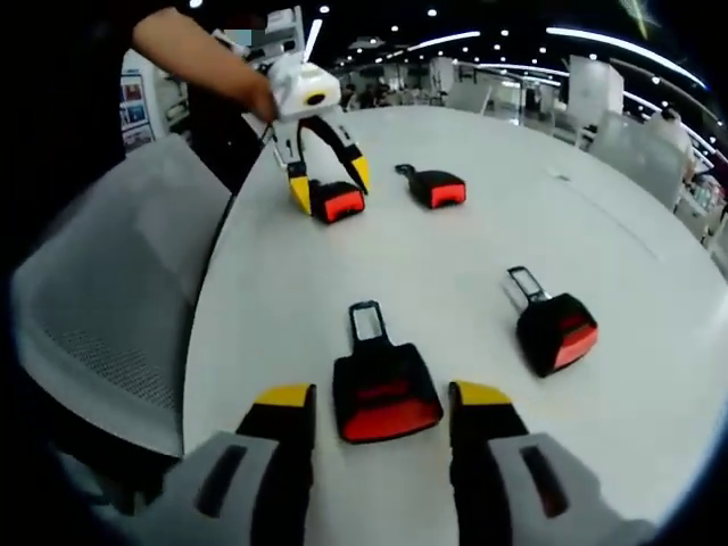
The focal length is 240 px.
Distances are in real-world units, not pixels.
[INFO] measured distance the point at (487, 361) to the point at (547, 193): 0.313 m
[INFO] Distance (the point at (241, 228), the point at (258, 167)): 0.343 m
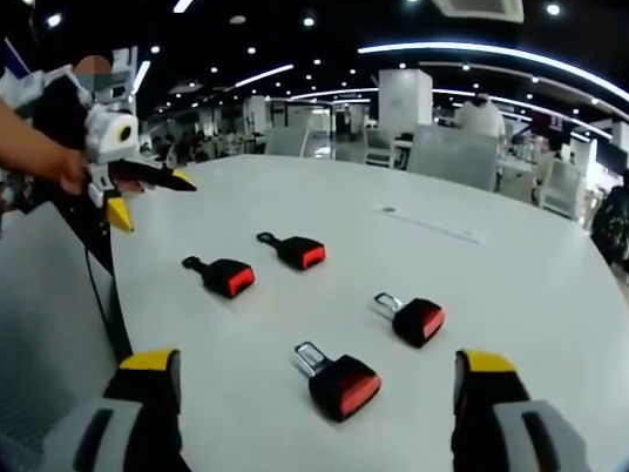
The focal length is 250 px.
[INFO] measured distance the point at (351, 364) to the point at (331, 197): 0.575 m
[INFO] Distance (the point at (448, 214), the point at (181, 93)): 7.307 m
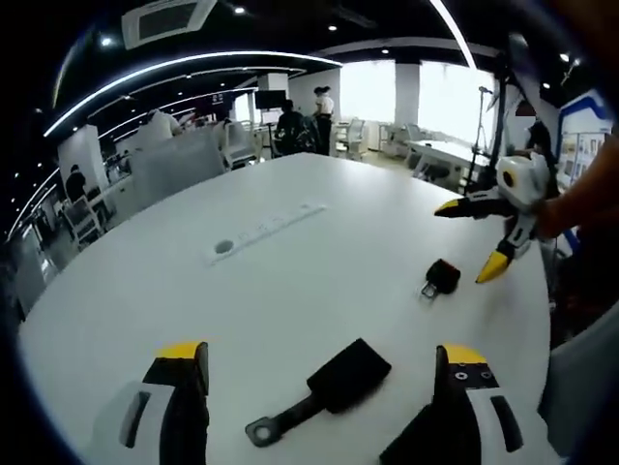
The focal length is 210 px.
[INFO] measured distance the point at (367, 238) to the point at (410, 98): 4.576 m
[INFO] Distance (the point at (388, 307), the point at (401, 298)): 0.028 m
